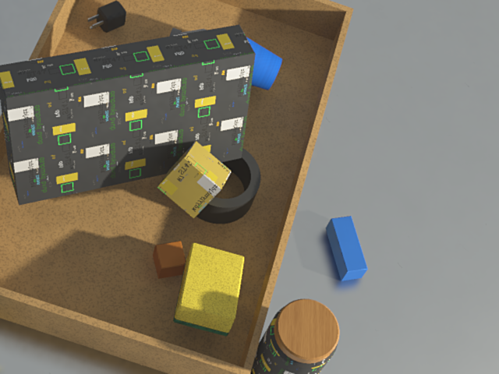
1. Which one is more in the foreground, the jar at (298, 340) or the block at (346, 248)?
the jar
2. Guess how far the charger at (109, 16) is from the lens. [metres]
approximately 1.43 metres
3. How far is pixel (113, 219) from where the picture was taken, in metres?
approximately 1.32 metres
4. Distance of pixel (17, 97) from the lens, in metres?
approximately 1.11 metres
5. please estimate depth for pixel (469, 240)
[metres]
approximately 1.41 metres
6. Depth to the sponge at (209, 290), please. [metres]
approximately 1.20 metres
